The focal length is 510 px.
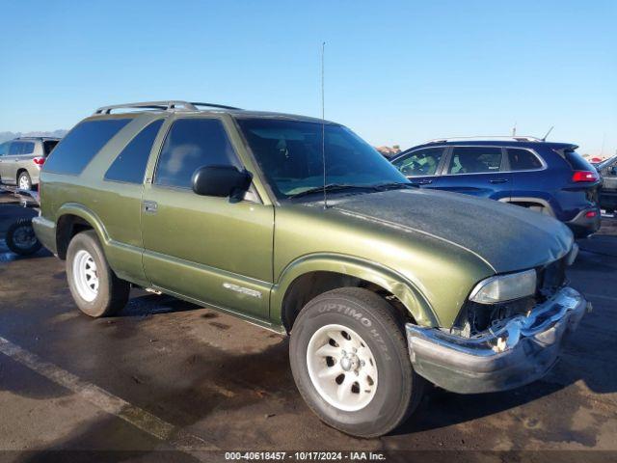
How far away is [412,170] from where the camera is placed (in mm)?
8500

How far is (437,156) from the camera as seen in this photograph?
8195 millimetres

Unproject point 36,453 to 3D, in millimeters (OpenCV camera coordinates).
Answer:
(-1452, 1185, 2697)

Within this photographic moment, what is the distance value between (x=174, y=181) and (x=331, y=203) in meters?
1.34

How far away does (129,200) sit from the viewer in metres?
4.14

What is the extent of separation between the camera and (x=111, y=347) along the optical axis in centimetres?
414

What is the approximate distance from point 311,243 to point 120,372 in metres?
1.82

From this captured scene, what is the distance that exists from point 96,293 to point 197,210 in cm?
182

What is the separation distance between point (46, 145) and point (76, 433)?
1529 centimetres

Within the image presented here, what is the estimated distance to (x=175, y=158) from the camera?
395 cm

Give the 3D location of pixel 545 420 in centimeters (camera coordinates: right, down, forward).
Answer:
(145, 115, 310)

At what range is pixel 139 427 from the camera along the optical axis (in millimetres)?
2943

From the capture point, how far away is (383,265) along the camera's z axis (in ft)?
8.90

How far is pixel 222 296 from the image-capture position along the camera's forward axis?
356 centimetres

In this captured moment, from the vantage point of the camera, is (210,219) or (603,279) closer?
(210,219)

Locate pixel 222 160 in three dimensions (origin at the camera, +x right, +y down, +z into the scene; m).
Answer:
(-0.62, -0.51, 3.63)

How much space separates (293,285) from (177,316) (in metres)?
2.16

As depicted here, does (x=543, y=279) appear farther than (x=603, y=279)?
No

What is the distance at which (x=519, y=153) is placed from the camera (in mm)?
7438

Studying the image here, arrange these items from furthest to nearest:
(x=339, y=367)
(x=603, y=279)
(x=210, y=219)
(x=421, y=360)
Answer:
(x=603, y=279)
(x=210, y=219)
(x=339, y=367)
(x=421, y=360)

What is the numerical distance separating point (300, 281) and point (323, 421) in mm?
841

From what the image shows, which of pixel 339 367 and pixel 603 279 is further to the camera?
pixel 603 279

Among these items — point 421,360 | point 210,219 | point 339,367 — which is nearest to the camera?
point 421,360
